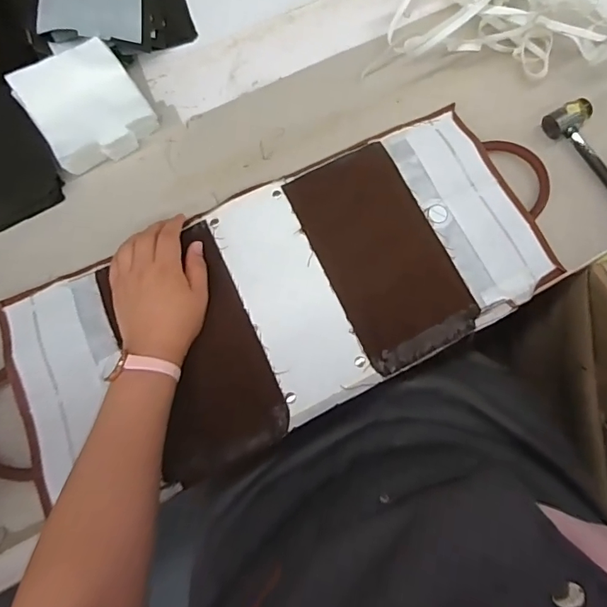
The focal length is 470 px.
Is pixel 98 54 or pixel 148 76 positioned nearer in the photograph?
pixel 98 54

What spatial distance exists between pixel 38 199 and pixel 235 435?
332 millimetres

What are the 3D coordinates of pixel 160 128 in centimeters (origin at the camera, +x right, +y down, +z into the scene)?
(-16.4, -20.6, 53.7)

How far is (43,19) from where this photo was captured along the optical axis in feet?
1.671

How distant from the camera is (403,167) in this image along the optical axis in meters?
0.492

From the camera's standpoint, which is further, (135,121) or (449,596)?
(135,121)

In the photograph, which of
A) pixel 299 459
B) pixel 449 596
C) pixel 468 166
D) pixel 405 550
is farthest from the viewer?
pixel 299 459

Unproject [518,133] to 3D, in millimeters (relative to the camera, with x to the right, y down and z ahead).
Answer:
(253, -199, 497)

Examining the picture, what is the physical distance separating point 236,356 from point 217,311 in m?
0.049

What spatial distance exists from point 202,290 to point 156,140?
0.638 feet

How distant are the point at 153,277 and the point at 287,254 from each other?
0.132 meters

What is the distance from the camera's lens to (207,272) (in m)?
0.492

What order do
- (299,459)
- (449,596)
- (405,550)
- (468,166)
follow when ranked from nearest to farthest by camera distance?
1. (449,596)
2. (405,550)
3. (468,166)
4. (299,459)

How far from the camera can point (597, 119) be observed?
1.601ft

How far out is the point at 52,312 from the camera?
50.5cm

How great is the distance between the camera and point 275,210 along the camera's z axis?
50.5cm

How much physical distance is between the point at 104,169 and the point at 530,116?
0.496 meters

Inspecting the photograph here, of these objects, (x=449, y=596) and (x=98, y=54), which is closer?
(x=449, y=596)

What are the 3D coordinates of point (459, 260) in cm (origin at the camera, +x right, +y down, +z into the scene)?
(16.3, -4.6, 46.7)

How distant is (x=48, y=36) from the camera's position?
1.690 ft

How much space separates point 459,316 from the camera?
17.89 inches

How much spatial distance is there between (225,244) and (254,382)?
0.146 meters

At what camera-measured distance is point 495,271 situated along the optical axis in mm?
457
